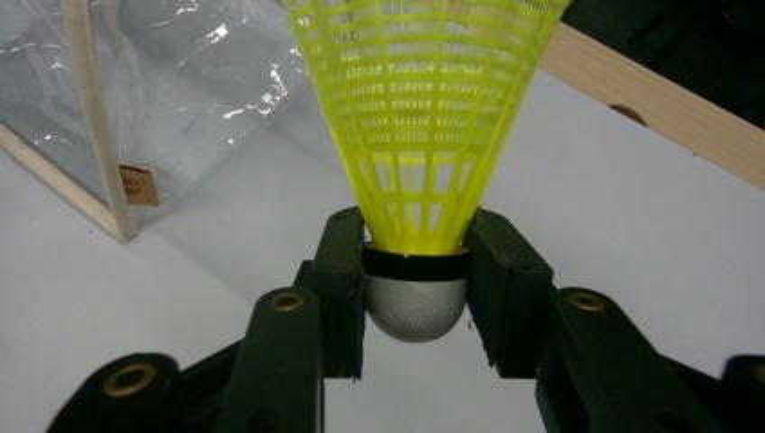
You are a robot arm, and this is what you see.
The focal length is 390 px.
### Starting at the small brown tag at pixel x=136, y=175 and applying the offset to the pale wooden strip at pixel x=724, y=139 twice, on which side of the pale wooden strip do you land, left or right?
right

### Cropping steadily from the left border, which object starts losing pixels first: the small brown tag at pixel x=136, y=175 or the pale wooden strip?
the small brown tag

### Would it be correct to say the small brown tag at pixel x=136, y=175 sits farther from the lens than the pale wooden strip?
no

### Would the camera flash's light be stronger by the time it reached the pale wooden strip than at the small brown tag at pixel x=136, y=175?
no

